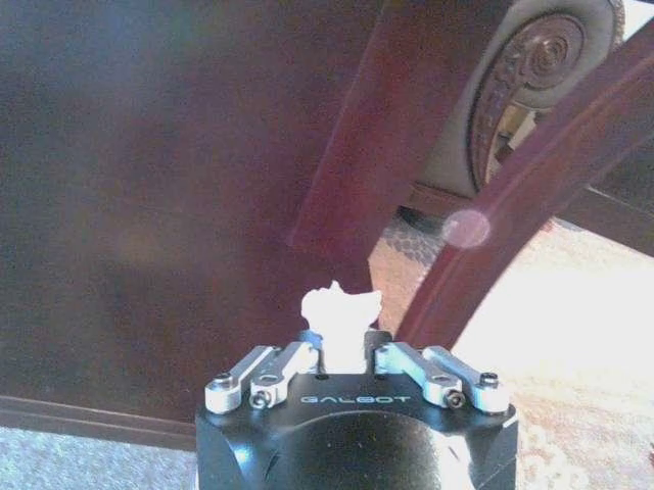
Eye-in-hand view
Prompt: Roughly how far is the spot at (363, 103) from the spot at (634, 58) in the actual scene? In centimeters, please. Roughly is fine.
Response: about 41 centimeters

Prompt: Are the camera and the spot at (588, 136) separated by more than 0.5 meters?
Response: no

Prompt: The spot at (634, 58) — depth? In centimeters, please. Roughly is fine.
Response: about 29 centimeters

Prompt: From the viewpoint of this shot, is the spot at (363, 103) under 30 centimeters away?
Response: no

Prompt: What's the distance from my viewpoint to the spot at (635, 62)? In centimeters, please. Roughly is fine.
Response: about 29 centimeters

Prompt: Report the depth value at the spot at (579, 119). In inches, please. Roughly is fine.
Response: about 12 inches

